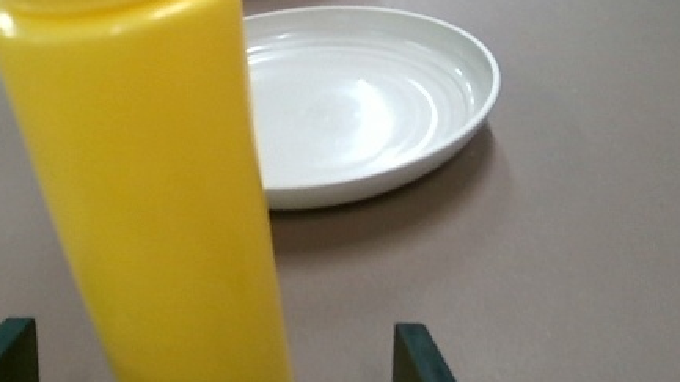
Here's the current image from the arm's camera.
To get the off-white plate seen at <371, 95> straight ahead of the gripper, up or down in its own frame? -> Up.
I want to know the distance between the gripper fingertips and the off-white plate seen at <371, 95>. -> 7.7 inches.
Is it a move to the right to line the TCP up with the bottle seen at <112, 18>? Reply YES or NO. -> NO.
